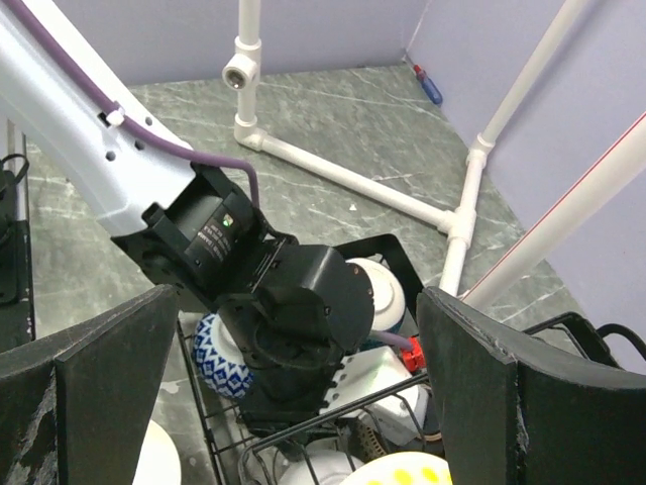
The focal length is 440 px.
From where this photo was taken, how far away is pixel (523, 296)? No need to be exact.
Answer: That's 64 cm.
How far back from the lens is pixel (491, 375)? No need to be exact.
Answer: About 9 cm.
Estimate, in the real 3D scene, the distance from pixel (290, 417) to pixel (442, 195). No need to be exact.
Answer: ~49 cm
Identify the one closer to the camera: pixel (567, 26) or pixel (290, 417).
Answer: Pixel (290, 417), it seems.
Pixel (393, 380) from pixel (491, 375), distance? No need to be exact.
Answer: Somewhere around 24 cm.
